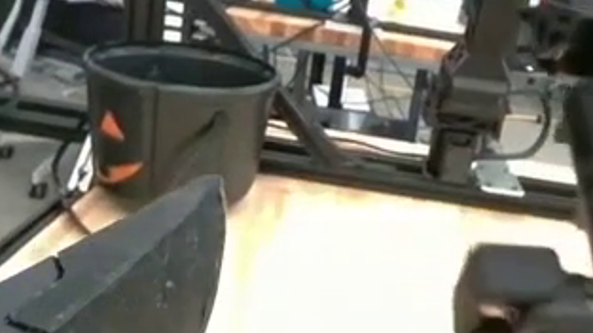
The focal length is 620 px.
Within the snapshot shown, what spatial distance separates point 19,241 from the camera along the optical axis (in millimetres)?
536

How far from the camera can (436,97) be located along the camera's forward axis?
0.65m

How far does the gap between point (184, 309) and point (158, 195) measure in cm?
47.7

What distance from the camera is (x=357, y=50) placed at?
1.61 metres

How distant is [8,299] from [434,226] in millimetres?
598

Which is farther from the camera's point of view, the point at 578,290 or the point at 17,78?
the point at 17,78

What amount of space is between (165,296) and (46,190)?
0.58 metres

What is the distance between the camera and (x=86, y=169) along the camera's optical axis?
642mm

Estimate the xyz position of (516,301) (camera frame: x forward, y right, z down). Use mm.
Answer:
(244, 88, 54)

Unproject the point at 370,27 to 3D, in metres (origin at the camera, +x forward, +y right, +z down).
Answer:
(1.620, 0.200, -0.374)

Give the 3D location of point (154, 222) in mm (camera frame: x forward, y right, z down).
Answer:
(89, -19, 7)

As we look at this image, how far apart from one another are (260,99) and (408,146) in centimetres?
30.7

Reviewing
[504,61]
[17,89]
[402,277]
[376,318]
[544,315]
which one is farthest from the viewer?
[17,89]

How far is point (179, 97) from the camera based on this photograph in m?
0.52

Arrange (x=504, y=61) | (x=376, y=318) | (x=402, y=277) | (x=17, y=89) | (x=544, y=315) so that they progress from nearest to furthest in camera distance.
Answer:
1. (x=544, y=315)
2. (x=376, y=318)
3. (x=402, y=277)
4. (x=504, y=61)
5. (x=17, y=89)

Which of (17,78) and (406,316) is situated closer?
(406,316)

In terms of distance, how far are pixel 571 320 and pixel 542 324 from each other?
0.01 m

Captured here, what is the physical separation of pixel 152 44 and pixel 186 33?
3.8cm

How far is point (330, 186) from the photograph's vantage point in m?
0.70

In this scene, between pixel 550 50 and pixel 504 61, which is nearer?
pixel 550 50

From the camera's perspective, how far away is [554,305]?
241 millimetres

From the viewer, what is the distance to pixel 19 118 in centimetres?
74.4

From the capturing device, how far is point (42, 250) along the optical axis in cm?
52.8
